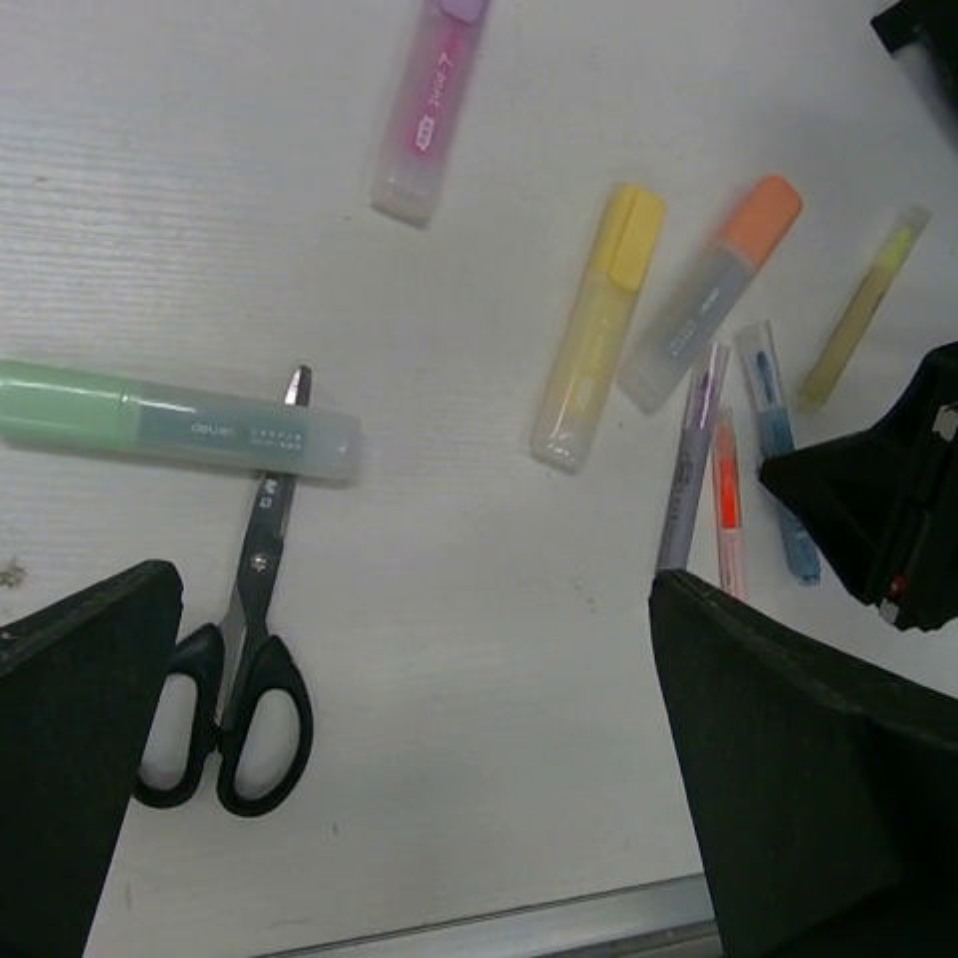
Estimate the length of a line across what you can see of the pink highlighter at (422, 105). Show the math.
True span ≈ 2.4 cm
Endpoints: (396, 99), (458, 115)
Apparent span = √((458 - 396)² + (115 - 99)²) = 64 px
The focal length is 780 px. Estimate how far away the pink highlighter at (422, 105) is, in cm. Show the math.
Distance from the camera = focal length · true span / apparent span = 780 · 2.4 / 64 = 29.2 cm
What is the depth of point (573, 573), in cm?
31.6
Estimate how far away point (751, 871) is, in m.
0.101
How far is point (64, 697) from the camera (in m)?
0.106
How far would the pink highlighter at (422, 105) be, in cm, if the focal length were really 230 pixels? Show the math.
Distance from the camera = focal length · true span / apparent span = 230 · 2.4 / 64 = 8.6 cm
